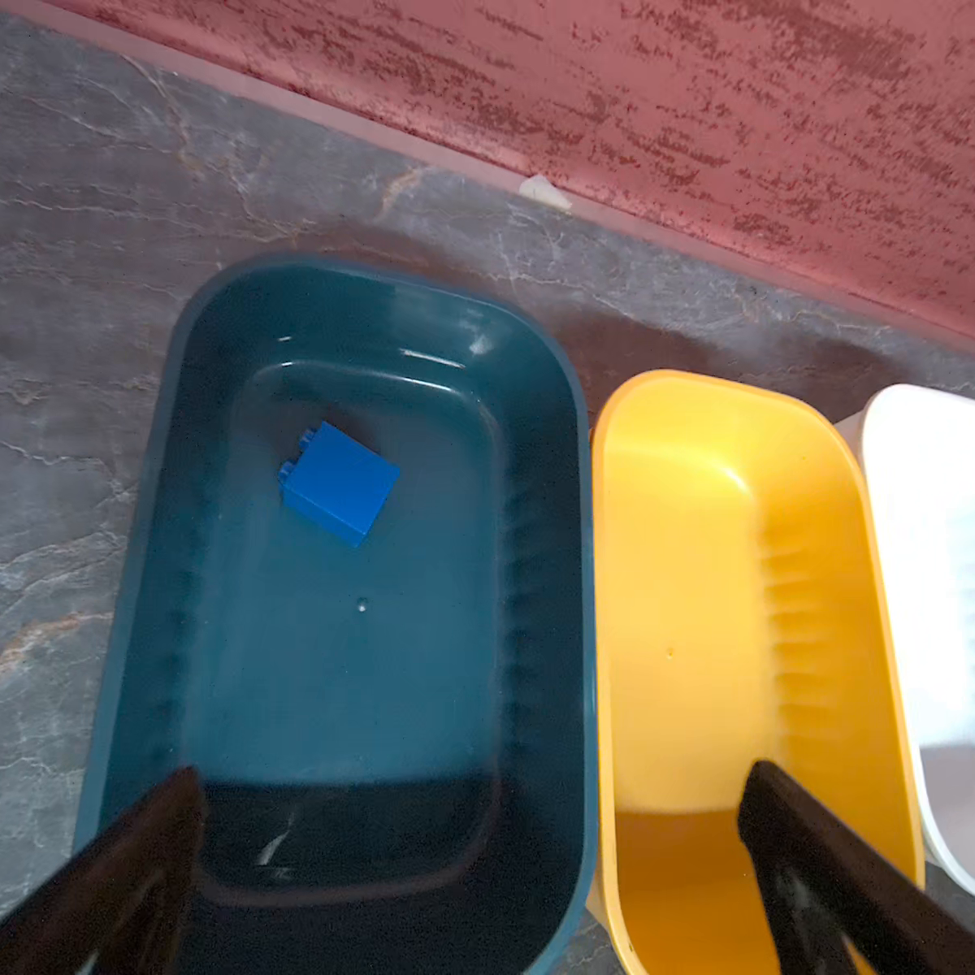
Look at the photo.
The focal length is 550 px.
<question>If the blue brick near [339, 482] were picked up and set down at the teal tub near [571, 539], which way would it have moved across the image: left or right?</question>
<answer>Right.</answer>
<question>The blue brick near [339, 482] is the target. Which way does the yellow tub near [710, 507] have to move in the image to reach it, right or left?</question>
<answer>Left.</answer>
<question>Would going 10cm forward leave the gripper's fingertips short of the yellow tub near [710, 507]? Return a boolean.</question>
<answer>True</answer>
